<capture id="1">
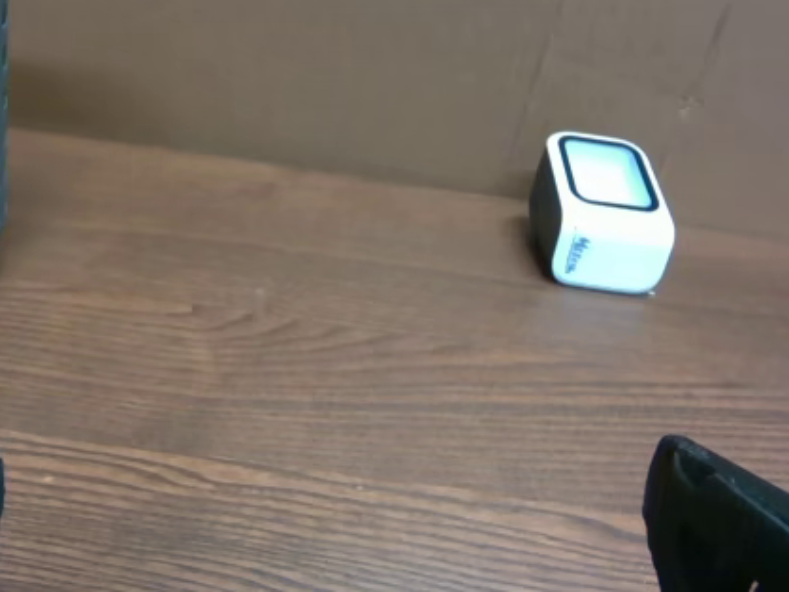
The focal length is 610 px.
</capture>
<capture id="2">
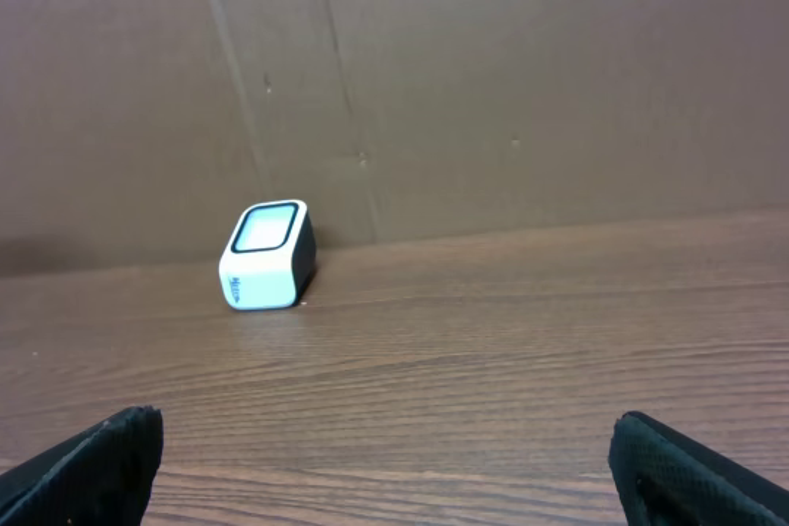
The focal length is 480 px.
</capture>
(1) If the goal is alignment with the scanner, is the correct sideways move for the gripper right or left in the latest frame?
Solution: Left
